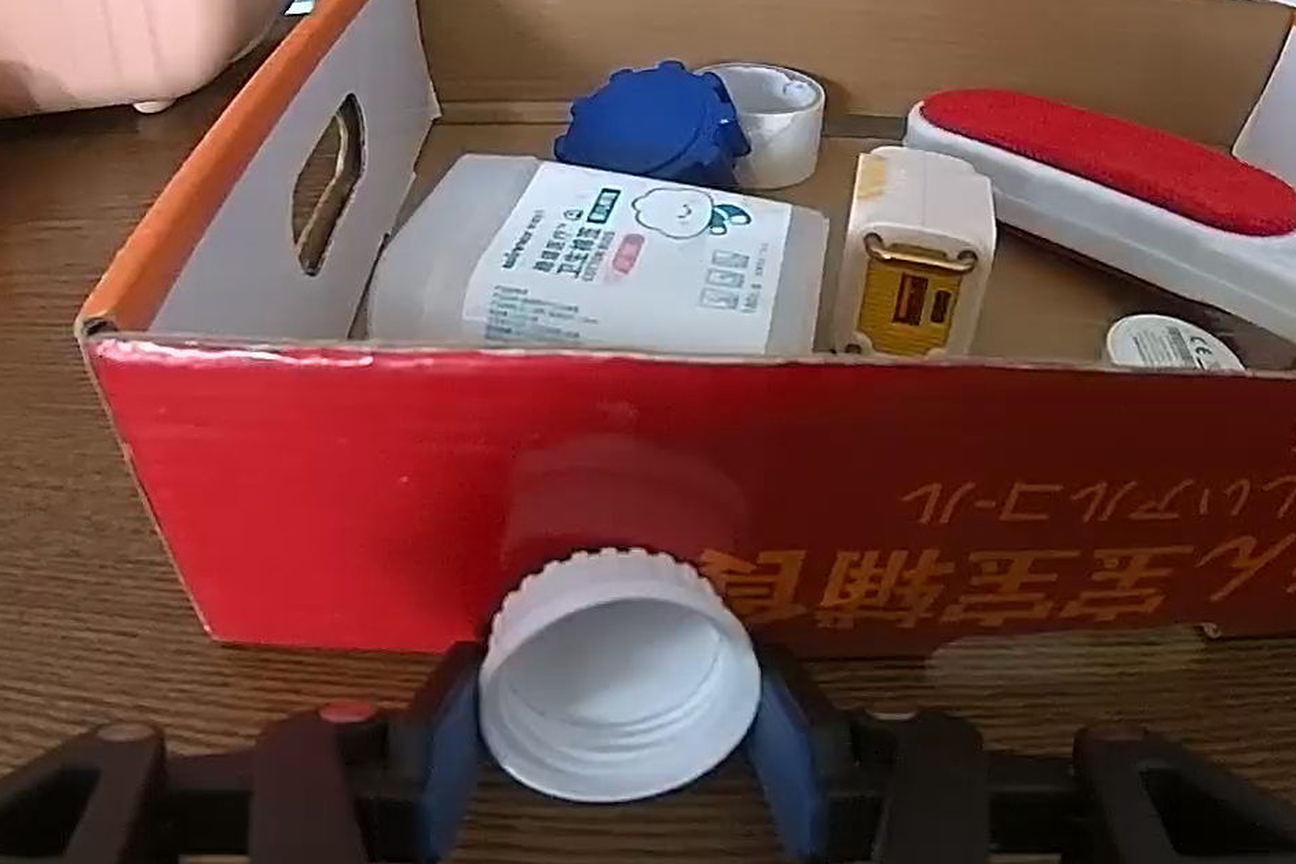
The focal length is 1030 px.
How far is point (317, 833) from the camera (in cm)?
7.7
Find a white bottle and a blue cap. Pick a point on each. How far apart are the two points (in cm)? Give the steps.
White bottle: at (535, 255), depth ≈ 19.7 cm
Blue cap: at (666, 124), depth ≈ 27.7 cm
Offset across the image ≈ 5.7 cm
Depth offset = 27.7 - 19.7 = 8.0 cm
Straight-line distance = √(offset across the image² + depth offset²) = √(5.7² + 8.0²) = 9.8 cm
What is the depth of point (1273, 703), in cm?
16.7
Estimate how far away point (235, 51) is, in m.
0.35
